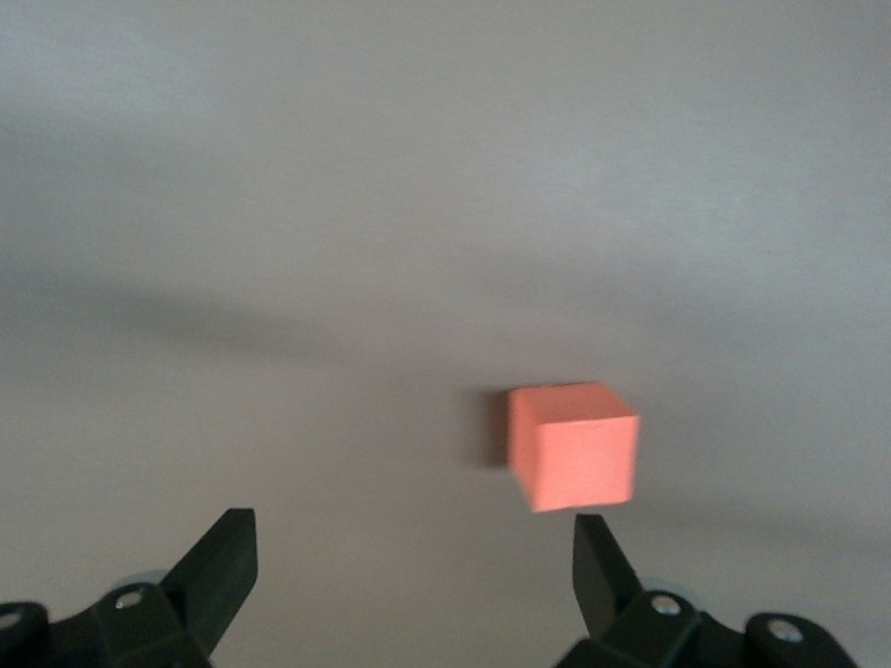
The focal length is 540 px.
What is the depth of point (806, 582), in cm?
44.5
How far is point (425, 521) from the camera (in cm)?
38.6
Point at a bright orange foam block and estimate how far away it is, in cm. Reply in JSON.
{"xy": [574, 432], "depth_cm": 31.6}
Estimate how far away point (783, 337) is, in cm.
37.9
